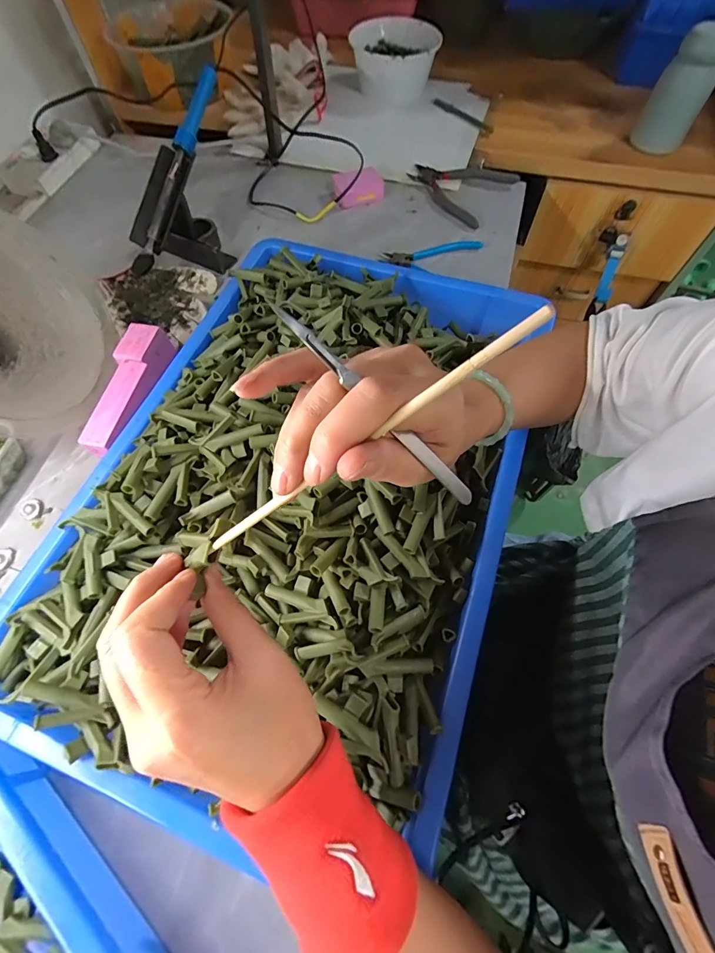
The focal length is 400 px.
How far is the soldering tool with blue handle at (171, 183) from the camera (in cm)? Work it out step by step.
Edges: (211, 66), (143, 274)
True size parallel to the image plane: about 29.7 cm
Size in the image = sqrt((211 - 143)^2 + (274 - 66)^2) = 219 px
Depth = focal length * true size / size in the image = 400 * 29.7 / 219 = 54.2 cm
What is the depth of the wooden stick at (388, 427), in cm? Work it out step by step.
Edges: (211, 550), (552, 307)
True size parallel to the image plane: about 17.8 cm
Size in the image = sqrt((552 - 211)^2 + (550 - 307)^2) = 419 px
Depth = focal length * true size / size in the image = 400 * 17.8 / 419 = 17.0 cm
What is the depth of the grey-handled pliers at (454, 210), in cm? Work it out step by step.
Edges: (409, 177), (519, 178)
True size parallel to the image plane: about 18.6 cm
Size in the image = sqrt((519 - 409)^2 + (178 - 177)^2) = 110 px
Depth = focal length * true size / size in the image = 400 * 18.6 / 110 = 67.6 cm
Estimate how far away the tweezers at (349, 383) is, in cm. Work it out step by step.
Edges: (275, 306), (471, 501)
True size parallel to the image plane: about 12.7 cm
Size in the image = sqrt((471 - 275)^2 + (501 - 306)^2) = 276 px
Depth = focal length * true size / size in the image = 400 * 12.7 / 276 = 18.4 cm
